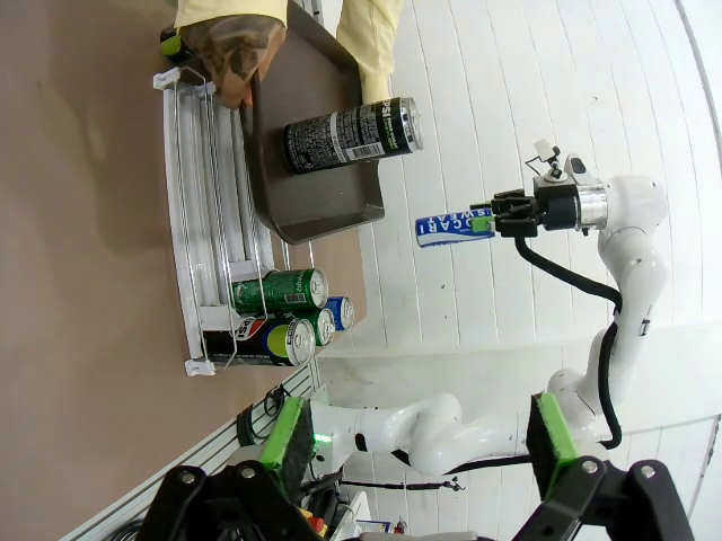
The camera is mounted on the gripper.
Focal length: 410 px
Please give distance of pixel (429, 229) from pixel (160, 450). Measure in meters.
0.515 meters
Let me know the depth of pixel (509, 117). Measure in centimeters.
110.4 centimeters
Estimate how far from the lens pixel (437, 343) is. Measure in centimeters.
131.7 centimeters
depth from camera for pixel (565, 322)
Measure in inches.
47.0 inches
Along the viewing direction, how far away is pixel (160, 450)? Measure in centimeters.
40.3 centimeters
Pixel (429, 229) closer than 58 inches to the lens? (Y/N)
Y
